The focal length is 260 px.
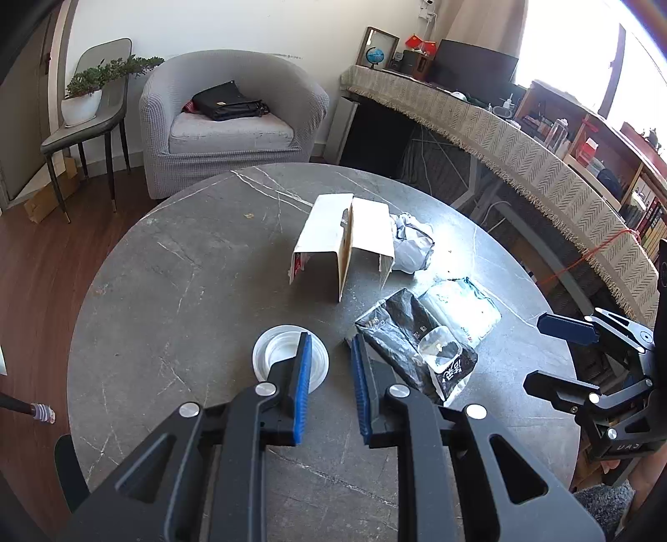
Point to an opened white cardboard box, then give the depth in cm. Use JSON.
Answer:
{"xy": [342, 246], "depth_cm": 14.9}

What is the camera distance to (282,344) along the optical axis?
129 mm

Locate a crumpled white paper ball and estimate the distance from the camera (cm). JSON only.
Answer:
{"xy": [411, 244], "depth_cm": 19.7}

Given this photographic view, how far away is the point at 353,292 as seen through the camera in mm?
183

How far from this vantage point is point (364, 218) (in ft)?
0.546

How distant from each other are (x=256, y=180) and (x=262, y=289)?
14.7 cm

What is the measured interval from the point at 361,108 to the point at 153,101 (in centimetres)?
106.4

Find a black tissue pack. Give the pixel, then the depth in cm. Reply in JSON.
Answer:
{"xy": [412, 345], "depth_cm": 13.6}

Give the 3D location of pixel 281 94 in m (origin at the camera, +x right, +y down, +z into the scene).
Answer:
(-0.214, -0.778, 0.879)

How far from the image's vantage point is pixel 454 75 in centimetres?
100.5

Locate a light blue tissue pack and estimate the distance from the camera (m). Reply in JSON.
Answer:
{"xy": [463, 311], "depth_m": 0.165}

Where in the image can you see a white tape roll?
[277, 355]

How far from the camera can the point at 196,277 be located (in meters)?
0.155

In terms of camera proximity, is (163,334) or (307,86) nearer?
(163,334)

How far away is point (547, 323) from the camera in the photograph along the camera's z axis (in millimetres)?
143

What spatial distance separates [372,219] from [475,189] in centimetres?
112.3

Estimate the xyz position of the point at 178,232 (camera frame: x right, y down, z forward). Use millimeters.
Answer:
(-121, -34, 175)

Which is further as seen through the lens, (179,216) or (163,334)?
(179,216)

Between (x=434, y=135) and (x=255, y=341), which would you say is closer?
(x=255, y=341)

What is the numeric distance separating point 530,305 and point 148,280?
0.379 m

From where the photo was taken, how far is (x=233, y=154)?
31.64 inches

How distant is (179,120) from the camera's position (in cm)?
75.2

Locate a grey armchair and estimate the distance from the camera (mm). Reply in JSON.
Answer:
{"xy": [234, 121], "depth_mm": 813}
